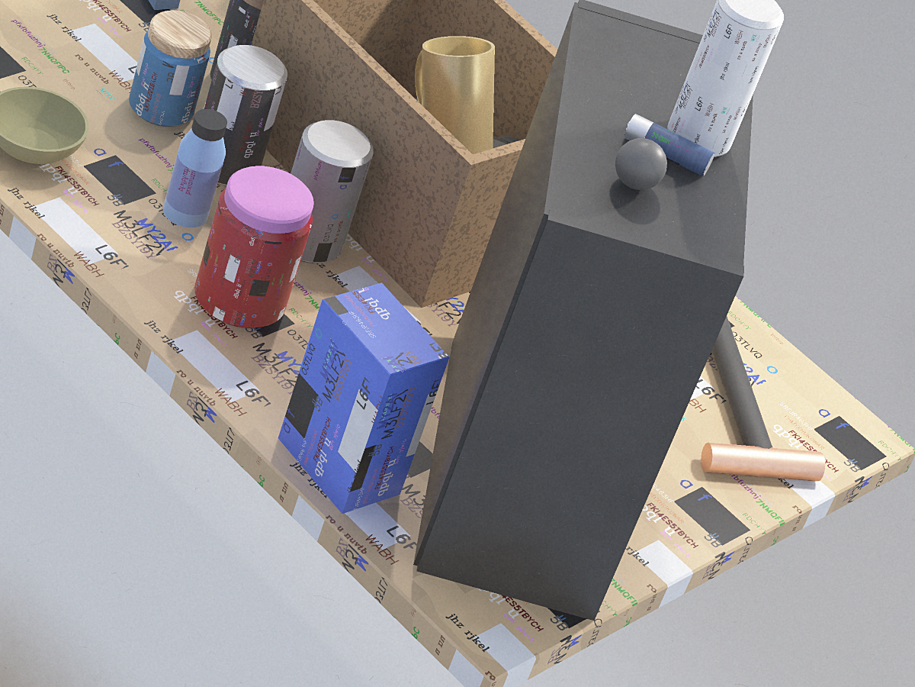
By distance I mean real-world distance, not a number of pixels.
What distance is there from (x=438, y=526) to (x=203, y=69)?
23.23 inches

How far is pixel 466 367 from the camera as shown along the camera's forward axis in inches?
99.56

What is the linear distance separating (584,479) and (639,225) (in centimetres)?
24.1

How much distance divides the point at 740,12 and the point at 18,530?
1318 mm

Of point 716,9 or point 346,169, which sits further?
point 346,169

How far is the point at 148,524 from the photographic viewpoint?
3.373 meters

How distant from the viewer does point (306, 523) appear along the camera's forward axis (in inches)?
99.72

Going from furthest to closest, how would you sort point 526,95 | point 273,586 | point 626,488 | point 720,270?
point 273,586
point 526,95
point 626,488
point 720,270

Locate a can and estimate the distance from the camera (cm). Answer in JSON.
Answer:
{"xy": [726, 72], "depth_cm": 231.5}

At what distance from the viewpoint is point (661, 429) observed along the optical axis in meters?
2.371

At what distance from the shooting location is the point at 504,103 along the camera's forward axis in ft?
9.464

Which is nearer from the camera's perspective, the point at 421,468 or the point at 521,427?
the point at 521,427

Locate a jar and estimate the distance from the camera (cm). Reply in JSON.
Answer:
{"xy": [171, 69], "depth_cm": 280.4}

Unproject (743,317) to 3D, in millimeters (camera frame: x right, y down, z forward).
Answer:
(274, -24, 2877)

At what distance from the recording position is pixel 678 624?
11.431 feet

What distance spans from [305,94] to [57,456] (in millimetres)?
776

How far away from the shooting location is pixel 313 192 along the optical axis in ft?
8.878

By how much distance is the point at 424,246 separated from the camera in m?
2.729

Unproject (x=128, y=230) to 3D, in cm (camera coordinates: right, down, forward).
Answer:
(-29.9, -10.2, 272.5)
